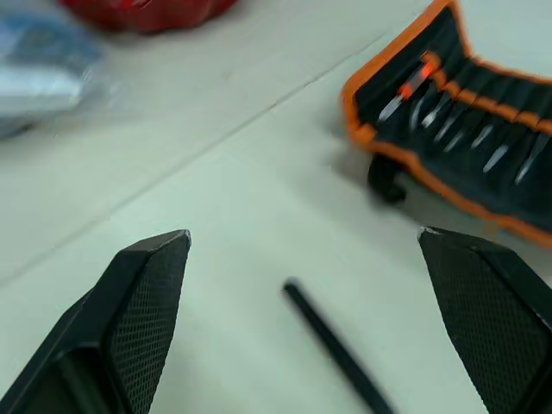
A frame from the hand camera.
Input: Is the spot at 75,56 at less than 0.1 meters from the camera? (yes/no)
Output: no
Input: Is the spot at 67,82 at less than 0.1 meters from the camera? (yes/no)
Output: no
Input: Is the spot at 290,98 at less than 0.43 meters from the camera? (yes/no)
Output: yes
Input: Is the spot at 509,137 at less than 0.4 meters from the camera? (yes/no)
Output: yes
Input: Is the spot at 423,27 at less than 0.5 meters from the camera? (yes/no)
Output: yes
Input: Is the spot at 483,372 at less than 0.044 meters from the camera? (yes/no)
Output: no
